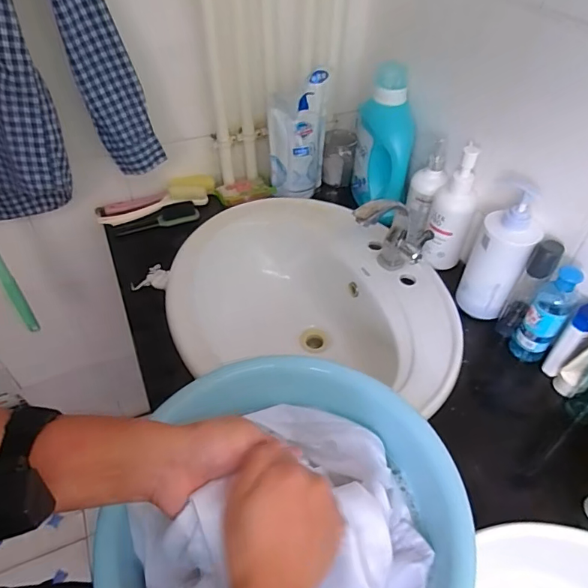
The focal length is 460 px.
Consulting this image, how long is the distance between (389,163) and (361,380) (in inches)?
18.93

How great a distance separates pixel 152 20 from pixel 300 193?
1.438ft

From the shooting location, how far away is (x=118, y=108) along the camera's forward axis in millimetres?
785

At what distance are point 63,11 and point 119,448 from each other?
0.657 meters

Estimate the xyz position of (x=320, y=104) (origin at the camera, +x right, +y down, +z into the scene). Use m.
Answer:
(0.051, -0.363, 0.883)

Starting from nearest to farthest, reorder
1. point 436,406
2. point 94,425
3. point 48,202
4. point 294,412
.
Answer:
point 94,425, point 294,412, point 436,406, point 48,202

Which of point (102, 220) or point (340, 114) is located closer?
point (102, 220)

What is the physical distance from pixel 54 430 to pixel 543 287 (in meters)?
0.633

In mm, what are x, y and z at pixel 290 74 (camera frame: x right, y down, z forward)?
(-8, -520, 1094)

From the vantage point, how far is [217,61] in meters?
1.050

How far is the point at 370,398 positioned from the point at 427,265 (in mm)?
353

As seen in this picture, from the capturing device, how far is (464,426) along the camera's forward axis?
0.630m

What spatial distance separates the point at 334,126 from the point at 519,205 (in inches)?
19.47

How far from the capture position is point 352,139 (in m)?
0.999

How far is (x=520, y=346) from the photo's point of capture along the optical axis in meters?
0.708

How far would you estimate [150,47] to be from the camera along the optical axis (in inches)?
38.83

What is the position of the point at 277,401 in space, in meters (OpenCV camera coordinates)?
(-0.020, 0.131, 0.560)

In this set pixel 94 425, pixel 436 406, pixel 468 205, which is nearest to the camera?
pixel 94 425

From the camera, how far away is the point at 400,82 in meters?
0.815

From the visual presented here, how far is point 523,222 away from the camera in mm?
662

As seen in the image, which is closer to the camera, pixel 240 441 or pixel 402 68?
pixel 240 441

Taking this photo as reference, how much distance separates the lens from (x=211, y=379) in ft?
1.746
